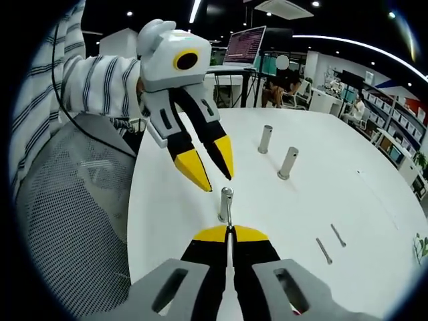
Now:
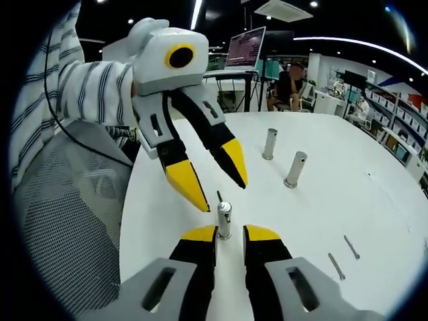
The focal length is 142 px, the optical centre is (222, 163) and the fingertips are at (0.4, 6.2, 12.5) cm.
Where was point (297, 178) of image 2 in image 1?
[289, 171]
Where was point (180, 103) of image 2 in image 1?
[182, 100]
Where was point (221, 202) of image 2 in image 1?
[225, 187]
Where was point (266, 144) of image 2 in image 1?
[262, 139]
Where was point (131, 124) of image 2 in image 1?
[135, 116]
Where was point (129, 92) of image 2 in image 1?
[135, 86]
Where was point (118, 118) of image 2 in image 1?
[124, 110]
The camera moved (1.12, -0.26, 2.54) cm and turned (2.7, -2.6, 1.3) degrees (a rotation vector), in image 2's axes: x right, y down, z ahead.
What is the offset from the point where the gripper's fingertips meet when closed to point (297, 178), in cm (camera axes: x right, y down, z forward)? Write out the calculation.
Same point in image 1: (289, 171)
Lens distortion: small
Without the rotation = (289, 171) rotated by (-2.7, 2.6, -1.3) degrees = (298, 176)
Disparity in y = 176 - 178 = -2 px, too small to triangulate
Depth by eye ≈ 21.7 cm
Right of the camera ≈ 12.6 cm
Down from the camera ≈ 2.4 cm
From the fingertips = (right, down, depth) - fingertips = (12.6, 2.4, 21.7) - (0.4, 6.2, 12.5) = (12.2, -3.8, 9.2) cm
Between the fingers? no
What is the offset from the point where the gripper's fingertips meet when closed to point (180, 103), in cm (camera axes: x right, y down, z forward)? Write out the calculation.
Same point in image 1: (182, 100)
Lens distortion: small
Without the rotation = (182, 100) rotated by (-2.7, 2.6, -1.3) degrees = (188, 109)
Disparity in x = 188 - 180 = 8 px, too small to triangulate
Depth by eye ≈ 14.5 cm
Right of the camera ≈ -4.7 cm
Down from the camera ≈ -6.8 cm
From the fingertips = (right, down, depth) - fingertips = (-4.7, -6.8, 14.5) - (0.4, 6.2, 12.5) = (-5.1, -13.0, 2.0) cm
Between the fingers? no
